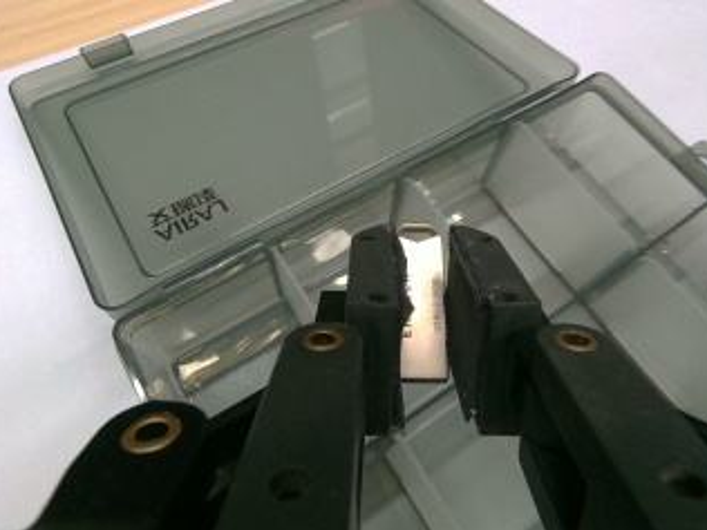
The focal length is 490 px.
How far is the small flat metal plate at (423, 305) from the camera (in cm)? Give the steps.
Physical size ~ 2.8 cm
Opposite edges: (420, 243), (425, 379)
Size in the image = sqrt((425 - 420)**2 + (379 - 243)**2) = 136 px
Depth = focal length * physical size / size in the image = 490 * 2.8 / 136 = 10.1 cm
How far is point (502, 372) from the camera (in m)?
0.078
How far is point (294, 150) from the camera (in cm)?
20.7
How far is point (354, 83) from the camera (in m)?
0.227
